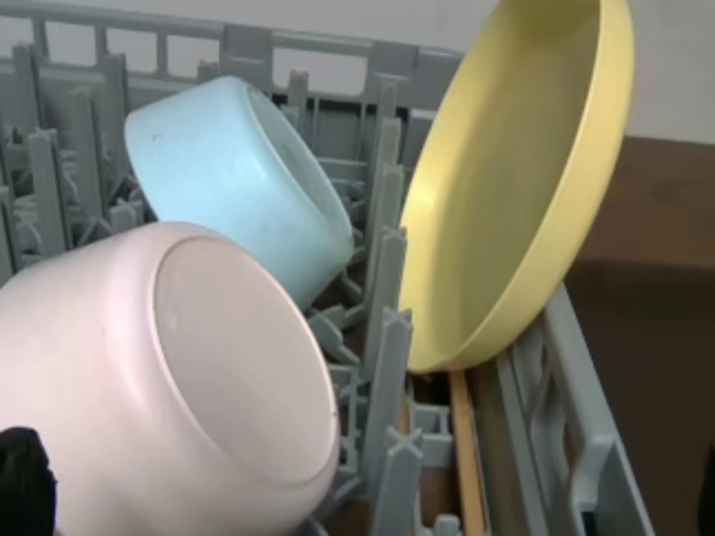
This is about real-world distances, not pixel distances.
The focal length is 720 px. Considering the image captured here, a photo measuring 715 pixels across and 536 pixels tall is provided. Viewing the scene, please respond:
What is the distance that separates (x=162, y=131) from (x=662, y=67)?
47.6 cm

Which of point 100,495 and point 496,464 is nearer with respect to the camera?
point 100,495

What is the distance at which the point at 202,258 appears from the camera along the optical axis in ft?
0.720

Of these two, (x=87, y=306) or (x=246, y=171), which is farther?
(x=246, y=171)

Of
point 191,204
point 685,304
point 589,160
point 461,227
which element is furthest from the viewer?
point 685,304

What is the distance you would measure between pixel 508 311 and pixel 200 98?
0.497 ft

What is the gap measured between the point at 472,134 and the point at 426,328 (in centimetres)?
10.5

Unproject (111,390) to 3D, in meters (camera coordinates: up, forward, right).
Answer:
(-0.030, 0.178, -0.060)

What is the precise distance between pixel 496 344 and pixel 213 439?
4.27 inches

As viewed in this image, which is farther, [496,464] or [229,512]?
[496,464]

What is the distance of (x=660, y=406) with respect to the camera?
352 millimetres

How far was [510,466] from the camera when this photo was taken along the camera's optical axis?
26.9 cm

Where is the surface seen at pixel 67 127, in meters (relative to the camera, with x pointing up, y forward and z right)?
(0.087, 0.438, -0.178)

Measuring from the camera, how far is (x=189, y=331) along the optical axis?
198 millimetres

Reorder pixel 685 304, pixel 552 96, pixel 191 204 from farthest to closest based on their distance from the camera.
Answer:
pixel 685 304 → pixel 552 96 → pixel 191 204

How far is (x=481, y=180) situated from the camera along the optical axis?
35.6 centimetres

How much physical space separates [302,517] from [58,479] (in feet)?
0.221

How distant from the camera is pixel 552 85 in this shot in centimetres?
31.4

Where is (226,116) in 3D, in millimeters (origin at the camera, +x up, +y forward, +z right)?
(60, 280, -51)

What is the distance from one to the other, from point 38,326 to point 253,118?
126 mm

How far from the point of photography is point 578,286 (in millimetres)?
422

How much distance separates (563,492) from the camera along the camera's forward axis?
0.704 ft

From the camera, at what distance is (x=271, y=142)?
0.279 meters
